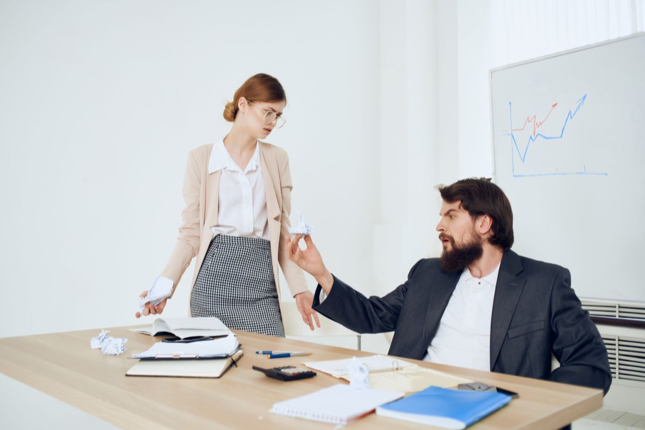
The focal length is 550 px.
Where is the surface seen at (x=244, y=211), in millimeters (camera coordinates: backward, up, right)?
(-2209, 14, -315)

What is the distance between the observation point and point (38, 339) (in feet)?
5.81

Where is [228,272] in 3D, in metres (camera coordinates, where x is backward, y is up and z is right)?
(-2.08, -0.22, -0.36)

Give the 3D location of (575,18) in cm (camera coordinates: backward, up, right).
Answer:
(-386, 138, 178)

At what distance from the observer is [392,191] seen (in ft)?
13.9

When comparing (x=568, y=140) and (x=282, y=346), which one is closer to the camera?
(x=282, y=346)

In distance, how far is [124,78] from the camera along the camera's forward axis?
304 centimetres

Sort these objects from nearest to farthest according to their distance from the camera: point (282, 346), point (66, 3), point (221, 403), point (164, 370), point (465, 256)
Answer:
point (221, 403) → point (164, 370) → point (282, 346) → point (465, 256) → point (66, 3)

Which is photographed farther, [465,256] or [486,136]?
[486,136]

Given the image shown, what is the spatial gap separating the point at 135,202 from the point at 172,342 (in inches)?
65.9

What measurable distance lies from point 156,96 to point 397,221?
199 cm

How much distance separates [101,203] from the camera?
2941 millimetres

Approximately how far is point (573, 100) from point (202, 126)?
211 centimetres

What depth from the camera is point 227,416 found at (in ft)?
3.14

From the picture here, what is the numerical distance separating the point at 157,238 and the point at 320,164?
138 cm

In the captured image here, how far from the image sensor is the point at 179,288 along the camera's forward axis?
333 cm

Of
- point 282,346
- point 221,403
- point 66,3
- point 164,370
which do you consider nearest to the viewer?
point 221,403

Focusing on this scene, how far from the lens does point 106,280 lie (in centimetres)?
296

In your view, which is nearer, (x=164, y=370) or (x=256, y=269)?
(x=164, y=370)

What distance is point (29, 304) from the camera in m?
2.70

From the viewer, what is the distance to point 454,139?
167 inches

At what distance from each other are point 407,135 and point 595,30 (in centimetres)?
145

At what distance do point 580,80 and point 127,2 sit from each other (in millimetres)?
2497
